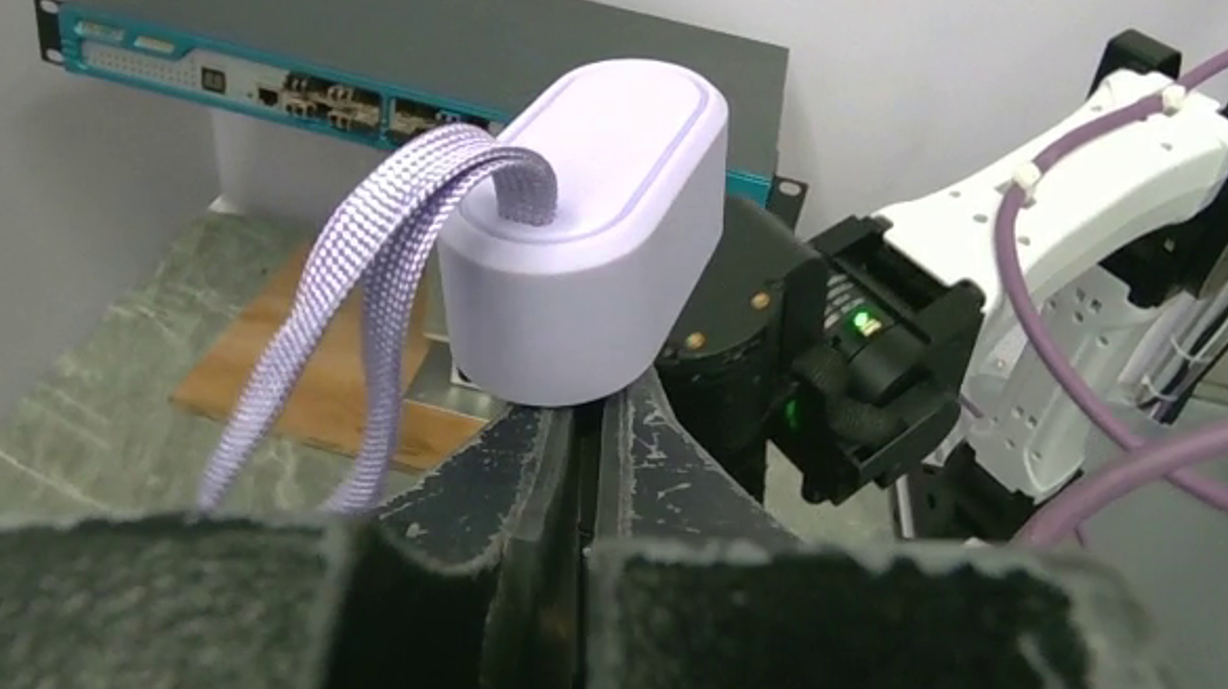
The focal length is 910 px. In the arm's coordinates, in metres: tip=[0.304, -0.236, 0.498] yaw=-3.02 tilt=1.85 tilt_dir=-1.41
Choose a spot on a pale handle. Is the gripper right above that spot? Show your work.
Pale handle: at (591, 230)
Spot straight below the gripper: (602, 361)
Gap right in the image ≈ -0.005 m
Gap up in the image ≈ -0.027 m, ignoring height (the point only appears above the landing spot because of the viewpoint)
Image right, in the arm's axes = (cos(yaw), sin(yaw)) = (cos(-3.02), sin(-3.02)) = (-0.993, -0.121)
Image up, in the arm's axes = (-sin(yaw), cos(yaw)) = (0.121, -0.993)
Move = gap right × image right + gap up × image up = -0.005 × (-0.993, -0.121) + (-0.027) × (0.121, -0.993) = (0.002, 0.027) m
Target = tip + move = (0.304, -0.236) + (0.002, 0.027) = (0.306, -0.209) m
Length of the move = √(0.002² + 0.027²) = 0.027 m
Lined up (within 0.02 m)? 0.027 ≥ 0.02, so no
